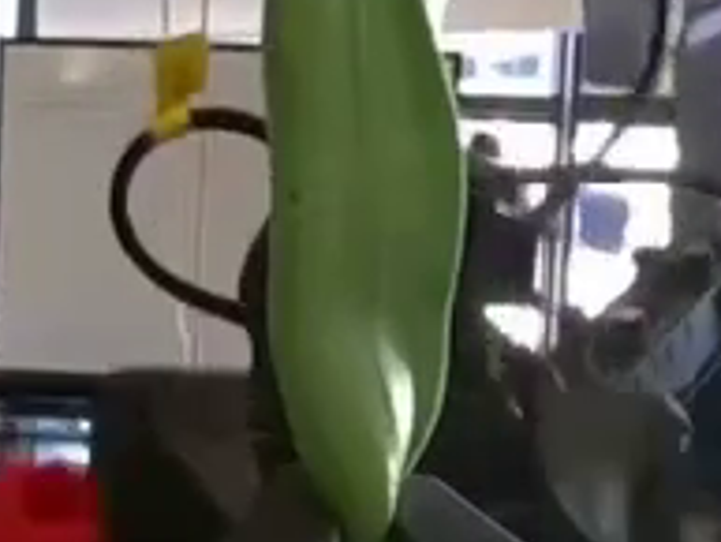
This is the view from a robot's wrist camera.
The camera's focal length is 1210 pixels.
Query: The long leaf at 360,207 — depth? Answer in inches. Digits only.
Result: 3.9
Query: How far back from the lens is pixel 405,61? Answer in inches. Digits only.
Result: 3.9
Query: which of pixel 704,84 and pixel 285,132 does the camera see from farther away
Result: pixel 704,84
Query: Camera distance of pixel 412,241? Answer in inches. Digits only.
Result: 3.9
Query: How far away does pixel 300,170 sit from the point where this was shot? Answer in inches. Digits only.
Result: 3.9
Query: How far is the long leaf at 360,207 to pixel 300,170? Answer in inches. Digits only.
Result: 0.2
Query: I'd like the distance from the camera to pixel 375,401. Answer in inches. Digits only.
Result: 3.9
Query: If I'm looking through this camera, how far away is pixel 446,237? Answer in inches. Digits only.
Result: 4.0
